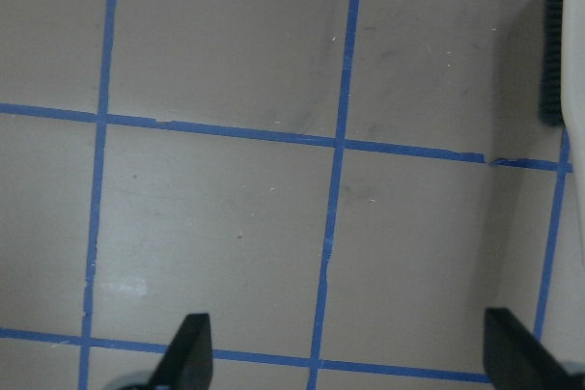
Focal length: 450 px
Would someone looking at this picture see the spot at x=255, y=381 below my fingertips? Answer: yes
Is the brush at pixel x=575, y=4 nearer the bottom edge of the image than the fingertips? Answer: no
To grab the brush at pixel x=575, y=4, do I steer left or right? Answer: right
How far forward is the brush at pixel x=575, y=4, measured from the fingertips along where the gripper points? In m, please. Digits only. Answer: 0.270
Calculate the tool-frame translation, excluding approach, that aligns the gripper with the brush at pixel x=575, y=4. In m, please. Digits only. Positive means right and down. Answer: 0.228, -0.174
